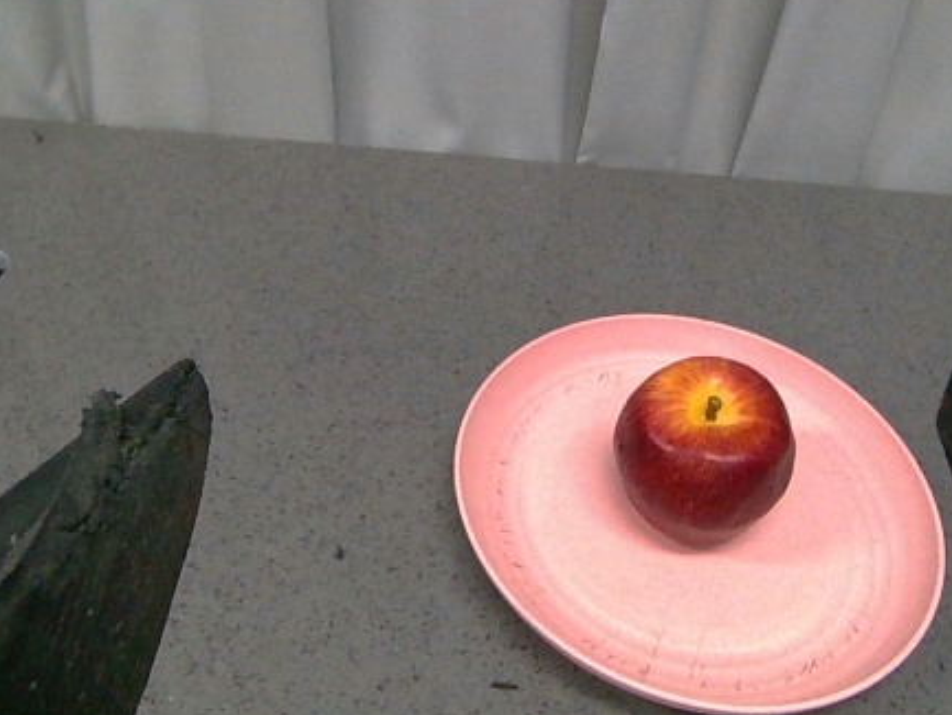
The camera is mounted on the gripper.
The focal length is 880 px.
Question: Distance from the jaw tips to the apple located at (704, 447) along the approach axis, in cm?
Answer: 19.8 cm

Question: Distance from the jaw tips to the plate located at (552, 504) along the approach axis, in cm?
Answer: 22.3 cm

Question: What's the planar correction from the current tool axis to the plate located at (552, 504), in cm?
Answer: 2.3 cm to the right / 26.2 cm down

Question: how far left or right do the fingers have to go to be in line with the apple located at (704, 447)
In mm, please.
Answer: 84 mm to the right

